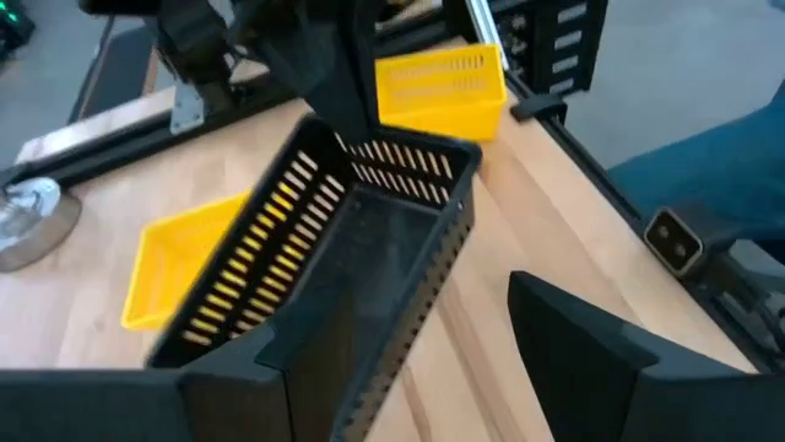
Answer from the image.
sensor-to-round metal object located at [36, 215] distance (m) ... 0.50
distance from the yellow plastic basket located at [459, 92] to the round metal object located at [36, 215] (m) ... 0.56
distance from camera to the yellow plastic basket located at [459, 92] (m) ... 0.50
